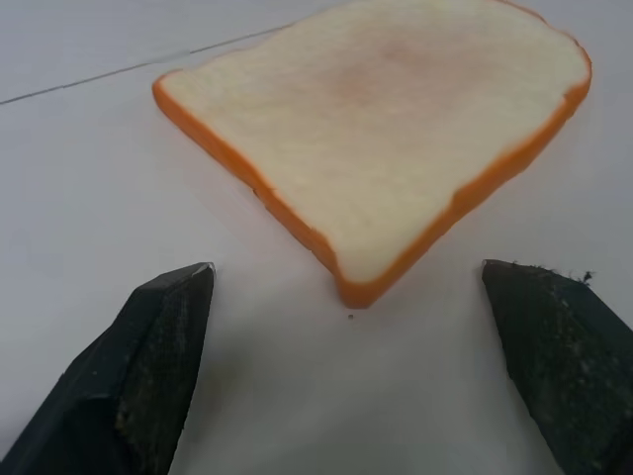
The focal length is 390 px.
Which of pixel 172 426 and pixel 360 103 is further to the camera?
pixel 360 103

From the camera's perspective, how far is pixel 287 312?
4.02 inches

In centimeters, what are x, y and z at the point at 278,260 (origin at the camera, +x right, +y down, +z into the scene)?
(-1.0, 0.5, 11.0)

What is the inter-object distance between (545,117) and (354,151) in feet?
0.200

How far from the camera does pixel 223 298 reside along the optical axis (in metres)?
0.105

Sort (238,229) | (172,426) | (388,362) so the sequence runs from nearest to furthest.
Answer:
(172,426)
(388,362)
(238,229)

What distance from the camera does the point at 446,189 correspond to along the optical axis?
3.99 inches

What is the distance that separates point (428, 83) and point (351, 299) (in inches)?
3.14

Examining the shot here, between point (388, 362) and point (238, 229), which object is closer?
point (388, 362)

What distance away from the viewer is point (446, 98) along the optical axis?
0.124m

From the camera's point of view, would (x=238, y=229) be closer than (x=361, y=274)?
No

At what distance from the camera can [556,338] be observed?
0.070 m

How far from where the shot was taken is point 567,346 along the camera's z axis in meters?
0.067

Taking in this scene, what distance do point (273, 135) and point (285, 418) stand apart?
2.98 inches

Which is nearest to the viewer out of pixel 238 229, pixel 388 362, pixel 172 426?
pixel 172 426

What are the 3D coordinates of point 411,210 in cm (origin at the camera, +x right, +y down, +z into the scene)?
(2.4, -0.8, 9.8)

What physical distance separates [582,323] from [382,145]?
0.067 m

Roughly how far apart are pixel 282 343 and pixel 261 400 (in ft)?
0.046

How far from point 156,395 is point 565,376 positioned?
2.78 inches

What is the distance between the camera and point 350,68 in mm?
134

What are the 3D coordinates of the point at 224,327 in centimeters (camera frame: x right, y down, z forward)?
(-2.3, 2.1, 10.0)

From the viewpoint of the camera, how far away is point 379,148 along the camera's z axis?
0.110 metres

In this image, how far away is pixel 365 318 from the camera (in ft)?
0.329
